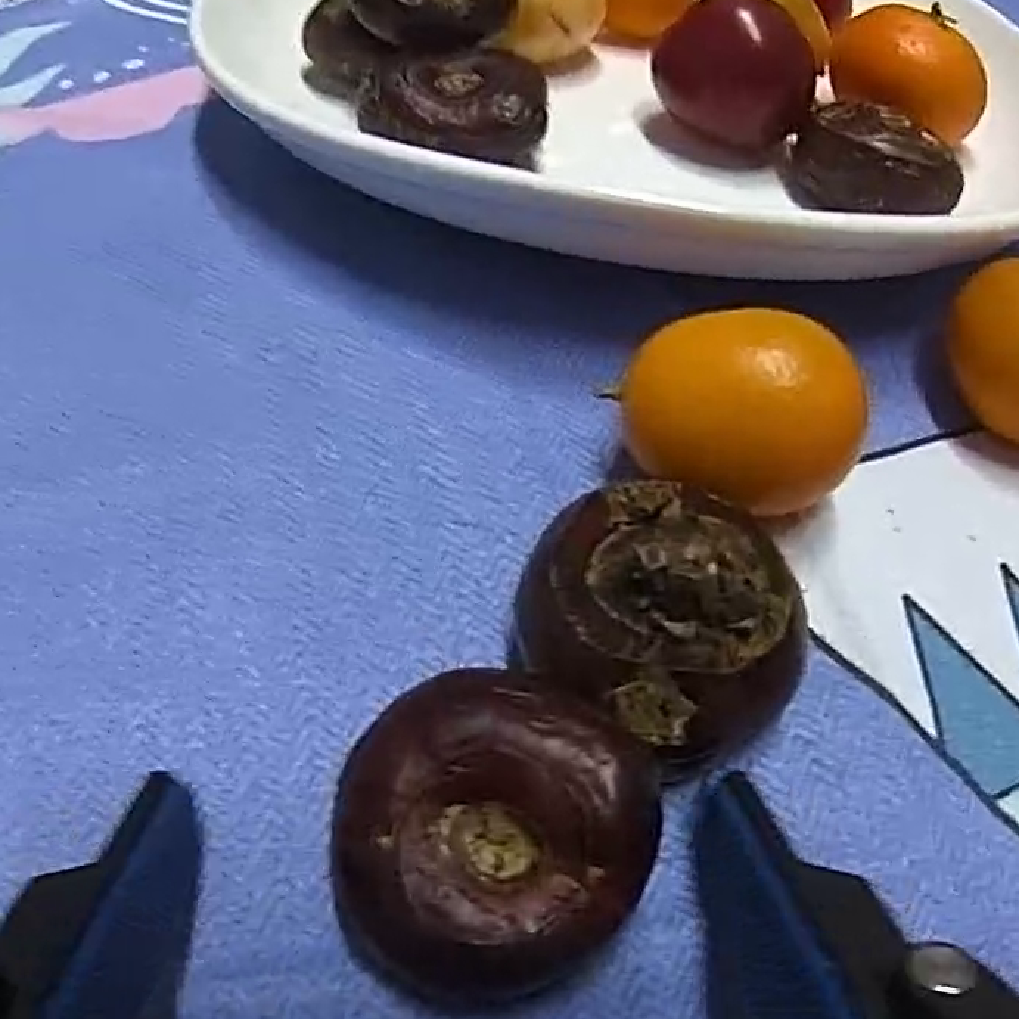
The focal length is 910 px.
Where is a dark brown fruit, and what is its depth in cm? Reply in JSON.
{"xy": [494, 813], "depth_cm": 10.3}
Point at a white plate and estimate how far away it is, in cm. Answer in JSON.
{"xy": [608, 193], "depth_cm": 14.1}
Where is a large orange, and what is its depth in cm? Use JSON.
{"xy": [748, 406], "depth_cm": 12.9}
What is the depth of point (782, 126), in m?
0.186
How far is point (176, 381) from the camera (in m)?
0.173
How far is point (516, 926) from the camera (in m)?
0.098
